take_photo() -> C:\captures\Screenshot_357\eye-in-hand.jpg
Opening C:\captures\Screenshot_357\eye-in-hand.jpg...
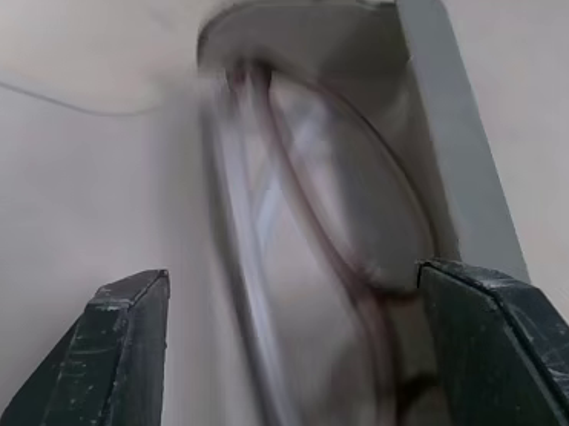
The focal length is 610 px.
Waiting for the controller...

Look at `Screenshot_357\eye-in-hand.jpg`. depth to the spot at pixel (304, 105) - 0.159 m
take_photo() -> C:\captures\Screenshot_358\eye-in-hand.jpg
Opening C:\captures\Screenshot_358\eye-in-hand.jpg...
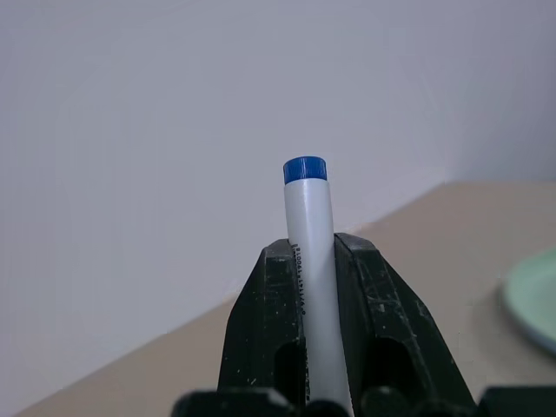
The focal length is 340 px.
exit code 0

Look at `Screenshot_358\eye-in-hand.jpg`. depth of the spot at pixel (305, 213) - 0.096 m
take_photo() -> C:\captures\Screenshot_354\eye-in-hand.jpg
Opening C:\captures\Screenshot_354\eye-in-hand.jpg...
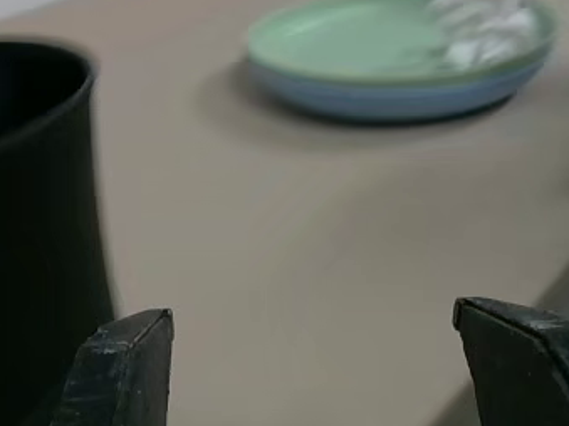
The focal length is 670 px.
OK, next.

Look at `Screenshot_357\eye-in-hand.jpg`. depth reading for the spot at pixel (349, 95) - 0.160 m
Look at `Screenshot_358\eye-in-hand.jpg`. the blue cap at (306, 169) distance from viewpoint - 0.101 m
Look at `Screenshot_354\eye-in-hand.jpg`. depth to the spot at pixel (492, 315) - 0.094 m
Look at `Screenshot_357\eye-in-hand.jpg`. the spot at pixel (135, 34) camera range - 0.172 m
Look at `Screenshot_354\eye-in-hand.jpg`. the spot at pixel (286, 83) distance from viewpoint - 0.384 m
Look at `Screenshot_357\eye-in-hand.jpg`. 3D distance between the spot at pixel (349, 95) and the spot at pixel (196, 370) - 0.079 m
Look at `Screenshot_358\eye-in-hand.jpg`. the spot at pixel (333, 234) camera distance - 0.097 m
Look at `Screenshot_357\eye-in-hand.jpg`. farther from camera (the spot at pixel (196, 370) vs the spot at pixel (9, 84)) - the spot at pixel (9, 84)
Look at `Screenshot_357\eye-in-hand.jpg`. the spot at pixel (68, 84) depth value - 0.165 m
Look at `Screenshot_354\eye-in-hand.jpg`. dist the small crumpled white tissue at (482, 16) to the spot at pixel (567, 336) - 0.405 m
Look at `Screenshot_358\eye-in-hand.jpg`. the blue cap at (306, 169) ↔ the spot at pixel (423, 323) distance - 0.054 m
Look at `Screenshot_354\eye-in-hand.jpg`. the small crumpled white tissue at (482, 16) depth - 0.447 m
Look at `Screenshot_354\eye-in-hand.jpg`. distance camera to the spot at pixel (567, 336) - 0.079 m
